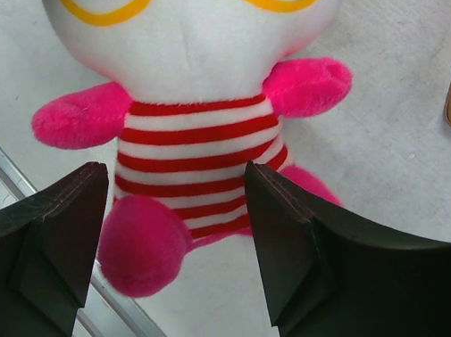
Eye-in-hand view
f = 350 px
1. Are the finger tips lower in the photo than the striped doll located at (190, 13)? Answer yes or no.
yes
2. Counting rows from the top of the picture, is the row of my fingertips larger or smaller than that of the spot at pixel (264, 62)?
larger
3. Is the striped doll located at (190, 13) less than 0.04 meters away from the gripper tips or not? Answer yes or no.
no
